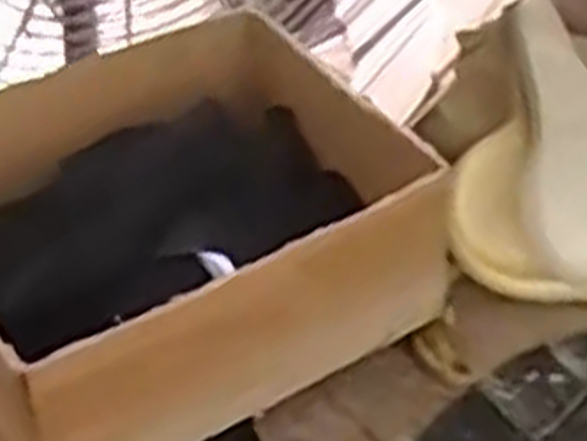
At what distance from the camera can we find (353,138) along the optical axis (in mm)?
1032

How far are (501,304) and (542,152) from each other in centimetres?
12.0

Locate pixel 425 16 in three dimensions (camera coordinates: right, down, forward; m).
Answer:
(0.119, -0.184, 1.150)

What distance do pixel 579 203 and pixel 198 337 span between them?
338 mm

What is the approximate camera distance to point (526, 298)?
0.981 meters

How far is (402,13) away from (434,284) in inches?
14.85

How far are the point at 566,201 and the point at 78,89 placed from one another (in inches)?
15.11

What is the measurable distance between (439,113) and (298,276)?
269 millimetres

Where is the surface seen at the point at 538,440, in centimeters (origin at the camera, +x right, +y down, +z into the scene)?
(17.3, 15.4, 92.1)

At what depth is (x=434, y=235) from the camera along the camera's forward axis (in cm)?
87.3

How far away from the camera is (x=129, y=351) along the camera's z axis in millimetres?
780

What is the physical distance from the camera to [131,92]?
3.311 ft

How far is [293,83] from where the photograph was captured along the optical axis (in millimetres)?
1027

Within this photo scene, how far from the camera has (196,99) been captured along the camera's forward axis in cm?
102.8

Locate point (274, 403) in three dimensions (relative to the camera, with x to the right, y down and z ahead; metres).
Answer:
(-0.013, 0.125, 0.897)

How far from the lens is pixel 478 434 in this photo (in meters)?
0.920

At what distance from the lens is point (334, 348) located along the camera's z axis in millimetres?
889
